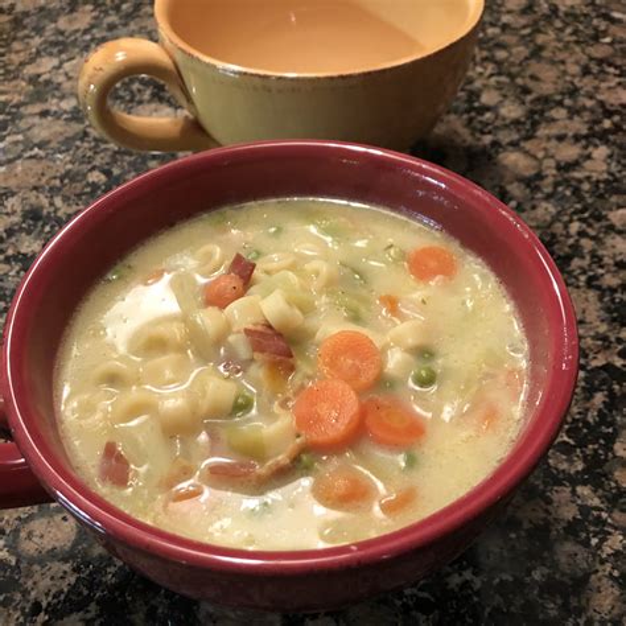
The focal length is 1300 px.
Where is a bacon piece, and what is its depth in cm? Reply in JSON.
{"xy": [280, 462], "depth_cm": 28.6}
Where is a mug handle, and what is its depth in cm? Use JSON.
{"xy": [135, 124], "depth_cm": 40.2}
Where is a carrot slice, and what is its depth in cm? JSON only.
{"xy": [328, 414], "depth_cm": 29.5}
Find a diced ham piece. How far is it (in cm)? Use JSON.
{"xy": [233, 469], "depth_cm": 29.0}
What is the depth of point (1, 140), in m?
0.457
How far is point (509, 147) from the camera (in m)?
0.437
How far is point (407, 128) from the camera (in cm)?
39.2
